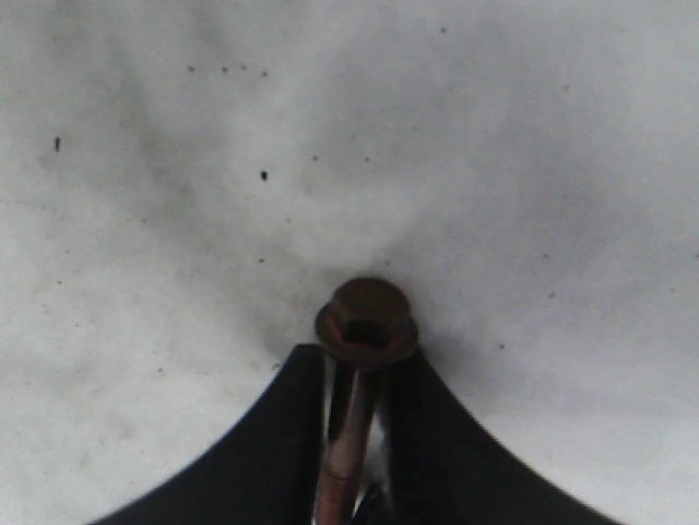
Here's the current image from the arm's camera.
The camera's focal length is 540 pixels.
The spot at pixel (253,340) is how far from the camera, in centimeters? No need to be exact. roughly 12 cm
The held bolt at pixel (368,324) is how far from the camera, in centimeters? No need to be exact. roughly 9 cm
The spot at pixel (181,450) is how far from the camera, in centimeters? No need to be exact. roughly 13 cm
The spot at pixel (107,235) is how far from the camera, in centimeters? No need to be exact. roughly 11 cm
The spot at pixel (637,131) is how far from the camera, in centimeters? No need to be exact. roughly 8 cm
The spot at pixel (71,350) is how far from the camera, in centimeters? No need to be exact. roughly 13 cm
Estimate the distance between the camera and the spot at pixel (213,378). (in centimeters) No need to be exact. roughly 12 cm
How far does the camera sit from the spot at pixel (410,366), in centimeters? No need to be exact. roughly 10 cm
